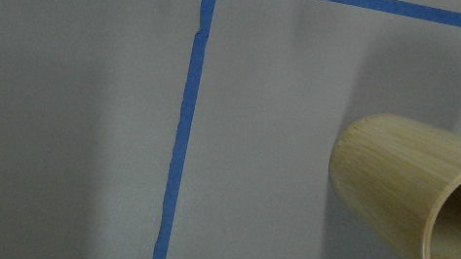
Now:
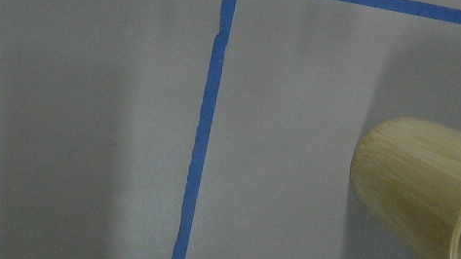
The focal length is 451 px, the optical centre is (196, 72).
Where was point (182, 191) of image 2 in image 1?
[163, 188]
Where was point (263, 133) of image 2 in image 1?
[243, 130]
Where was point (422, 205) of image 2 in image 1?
[396, 200]
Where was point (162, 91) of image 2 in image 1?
[142, 88]
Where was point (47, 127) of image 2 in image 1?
[26, 125]
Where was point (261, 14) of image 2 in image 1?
[241, 11]
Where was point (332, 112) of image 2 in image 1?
[311, 109]
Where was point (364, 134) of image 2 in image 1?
[342, 131]
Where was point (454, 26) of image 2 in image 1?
[430, 24]
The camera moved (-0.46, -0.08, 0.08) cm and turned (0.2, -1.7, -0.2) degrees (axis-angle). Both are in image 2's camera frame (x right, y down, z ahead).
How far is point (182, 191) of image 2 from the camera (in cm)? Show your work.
In image 1: (163, 188)
Lens distortion: small
Corrected for the turn = (163, 188) rotated by (-0.2, 1.7, 0.2) degrees = (176, 189)
Disparity in x = 176 - 182 = -6 px, too small to triangulate
Estimated depth: about 33.3 cm
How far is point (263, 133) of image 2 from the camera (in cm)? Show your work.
In image 1: (243, 130)
Lens distortion: small
Corrected for the turn = (243, 130) rotated by (-0.2, 1.7, 0.2) degrees = (256, 132)
Disparity in x = 256 - 263 = -7 px, too small to triangulate
Estimated depth: about 33.1 cm
